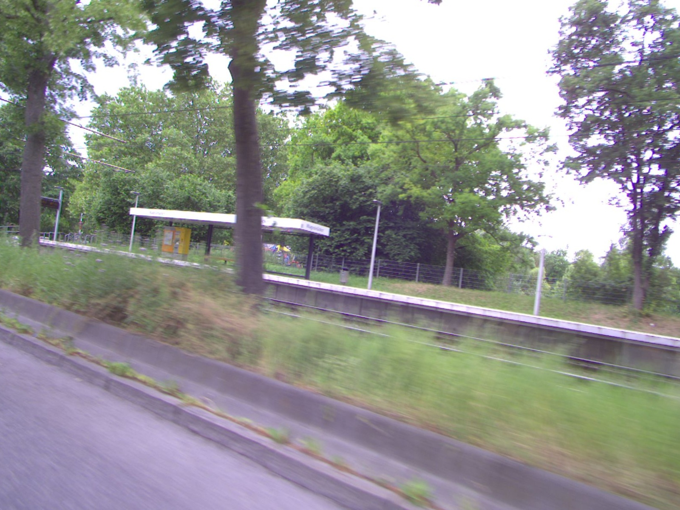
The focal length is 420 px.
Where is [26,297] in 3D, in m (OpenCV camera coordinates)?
(-4.87, 0.64, 6.72)

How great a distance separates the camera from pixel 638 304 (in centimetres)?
1657

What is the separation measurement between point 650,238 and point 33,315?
1983 centimetres

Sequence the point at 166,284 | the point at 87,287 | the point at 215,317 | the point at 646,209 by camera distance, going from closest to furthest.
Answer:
the point at 215,317
the point at 166,284
the point at 87,287
the point at 646,209

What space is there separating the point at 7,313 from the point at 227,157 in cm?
4710

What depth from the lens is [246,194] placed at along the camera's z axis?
6550 millimetres

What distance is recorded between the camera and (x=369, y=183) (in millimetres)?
25485

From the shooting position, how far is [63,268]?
643 cm

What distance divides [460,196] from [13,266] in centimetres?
1880

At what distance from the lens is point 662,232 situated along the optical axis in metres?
16.3

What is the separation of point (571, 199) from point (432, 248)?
368 inches

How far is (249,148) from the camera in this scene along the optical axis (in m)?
6.55

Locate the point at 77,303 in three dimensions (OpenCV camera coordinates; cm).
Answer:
(-349, 63, 573)

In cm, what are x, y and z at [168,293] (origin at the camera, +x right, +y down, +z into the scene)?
(-206, 45, 514)

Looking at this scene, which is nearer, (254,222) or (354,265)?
(254,222)

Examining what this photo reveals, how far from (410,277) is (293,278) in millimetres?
10282

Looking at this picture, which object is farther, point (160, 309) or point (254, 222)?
point (254, 222)

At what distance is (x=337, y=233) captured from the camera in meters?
26.6

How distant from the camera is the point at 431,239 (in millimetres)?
26985

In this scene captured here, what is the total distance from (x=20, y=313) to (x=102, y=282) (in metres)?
1.73

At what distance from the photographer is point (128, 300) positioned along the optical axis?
5.50 m

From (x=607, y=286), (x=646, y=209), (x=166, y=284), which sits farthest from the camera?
(x=607, y=286)

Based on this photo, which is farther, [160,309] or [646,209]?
[646,209]
